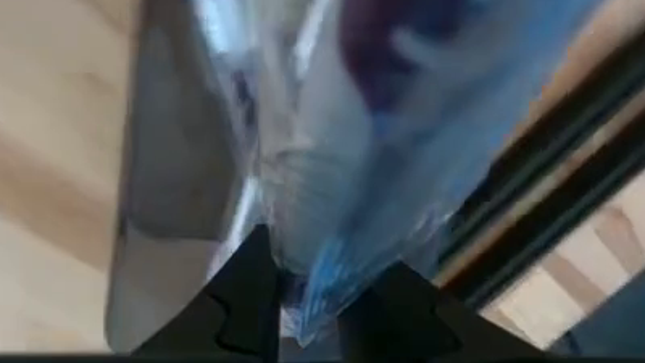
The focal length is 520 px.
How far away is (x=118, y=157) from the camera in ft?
0.81

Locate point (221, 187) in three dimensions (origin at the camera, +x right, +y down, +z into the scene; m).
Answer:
(-0.053, 0.003, 0.269)

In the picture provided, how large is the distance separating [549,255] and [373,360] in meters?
0.35

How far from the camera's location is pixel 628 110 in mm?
339

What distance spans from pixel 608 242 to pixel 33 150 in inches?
15.39

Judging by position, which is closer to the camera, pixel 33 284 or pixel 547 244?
pixel 33 284

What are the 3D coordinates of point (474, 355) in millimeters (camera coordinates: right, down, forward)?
(16, 19, 61)

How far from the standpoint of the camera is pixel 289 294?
0.290ft

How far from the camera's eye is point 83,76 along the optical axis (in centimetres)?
22.3

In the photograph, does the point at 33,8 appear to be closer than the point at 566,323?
Yes

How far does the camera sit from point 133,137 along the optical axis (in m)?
0.24

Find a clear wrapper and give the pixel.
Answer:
[389, 76]

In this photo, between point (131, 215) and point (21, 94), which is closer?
point (21, 94)

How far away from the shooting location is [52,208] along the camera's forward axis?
0.25 meters

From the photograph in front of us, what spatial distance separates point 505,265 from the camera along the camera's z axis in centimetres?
36.4

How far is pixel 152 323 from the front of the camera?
30.0 centimetres

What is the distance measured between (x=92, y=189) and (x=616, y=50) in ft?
0.99

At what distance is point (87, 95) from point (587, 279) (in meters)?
0.38
